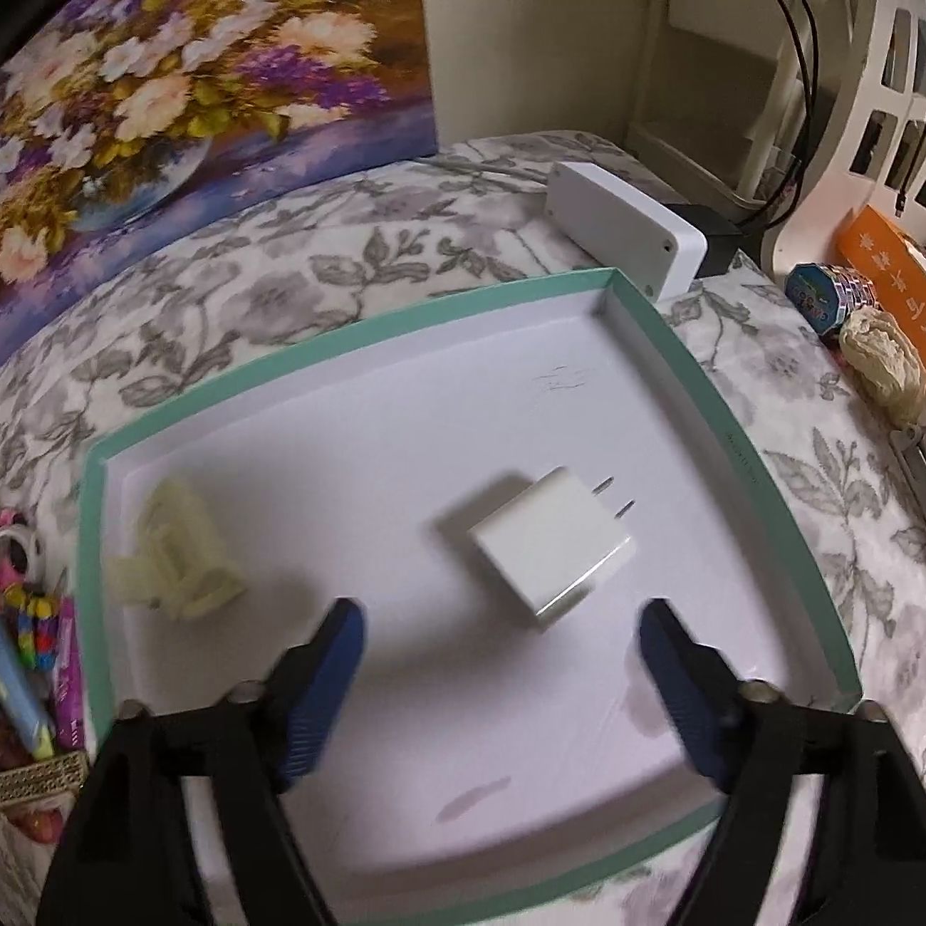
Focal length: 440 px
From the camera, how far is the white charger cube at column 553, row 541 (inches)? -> 5.5 in.
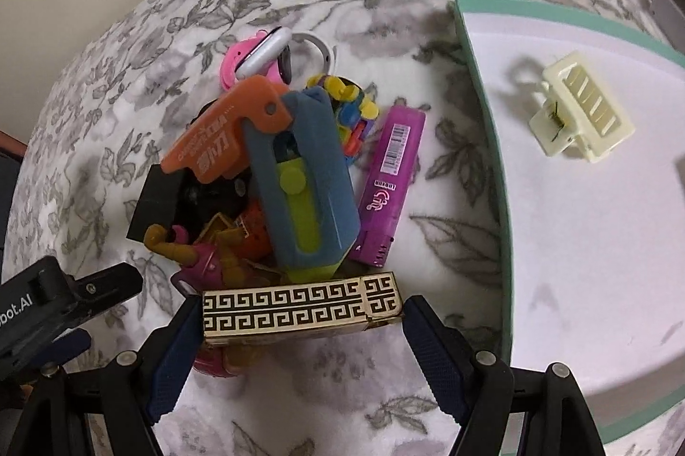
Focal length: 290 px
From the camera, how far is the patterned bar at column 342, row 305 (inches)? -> 4.2 in.
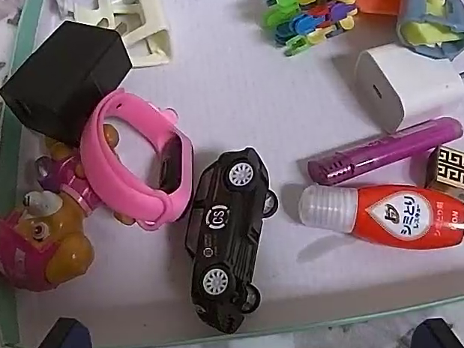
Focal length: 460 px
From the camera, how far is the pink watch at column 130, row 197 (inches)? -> 6.7 in.
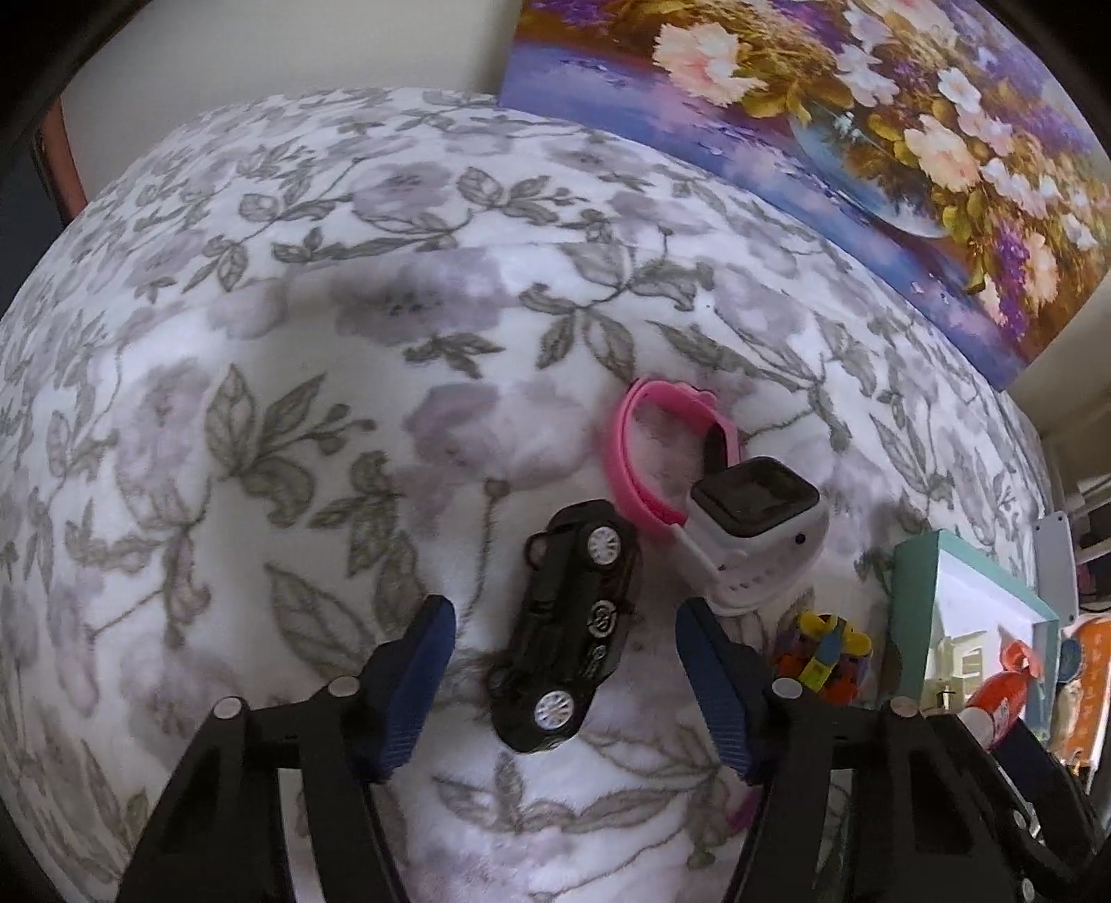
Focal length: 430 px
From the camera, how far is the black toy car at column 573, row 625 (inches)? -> 4.2 in.
